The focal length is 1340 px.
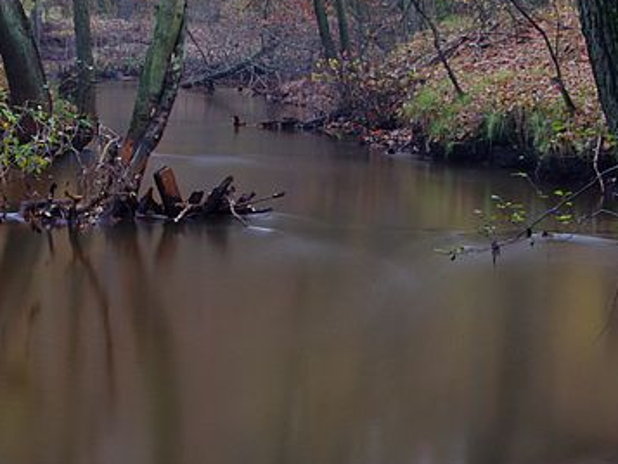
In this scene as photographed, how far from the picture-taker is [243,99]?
3503cm

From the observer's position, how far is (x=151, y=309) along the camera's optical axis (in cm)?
1273

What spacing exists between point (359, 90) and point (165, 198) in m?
10.4

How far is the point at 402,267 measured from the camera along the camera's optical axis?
1480cm

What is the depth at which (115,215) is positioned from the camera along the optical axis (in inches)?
701

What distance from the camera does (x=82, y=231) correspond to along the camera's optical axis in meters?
16.8

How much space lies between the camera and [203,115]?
102ft

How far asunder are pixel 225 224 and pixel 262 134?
10167mm

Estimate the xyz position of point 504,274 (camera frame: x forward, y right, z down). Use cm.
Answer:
(1448, 213, 46)

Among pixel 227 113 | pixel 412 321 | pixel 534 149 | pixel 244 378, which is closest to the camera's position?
pixel 244 378

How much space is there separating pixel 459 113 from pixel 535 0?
442 cm

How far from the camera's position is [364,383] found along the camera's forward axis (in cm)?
1018

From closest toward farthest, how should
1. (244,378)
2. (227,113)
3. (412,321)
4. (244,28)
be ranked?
(244,378)
(412,321)
(227,113)
(244,28)

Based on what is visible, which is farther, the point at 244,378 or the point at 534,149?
the point at 534,149

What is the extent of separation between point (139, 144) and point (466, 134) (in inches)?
248

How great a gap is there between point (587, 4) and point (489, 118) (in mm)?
12944

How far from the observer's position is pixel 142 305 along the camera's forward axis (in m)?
12.9

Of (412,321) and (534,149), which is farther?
(534,149)

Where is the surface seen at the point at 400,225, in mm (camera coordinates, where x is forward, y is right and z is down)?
(17316, 1188, -75)

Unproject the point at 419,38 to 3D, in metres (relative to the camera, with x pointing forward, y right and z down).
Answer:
(28.31, 2.33, -4.04)

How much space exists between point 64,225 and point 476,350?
7.45 meters

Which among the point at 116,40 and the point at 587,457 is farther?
the point at 116,40

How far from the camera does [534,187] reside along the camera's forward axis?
19497mm
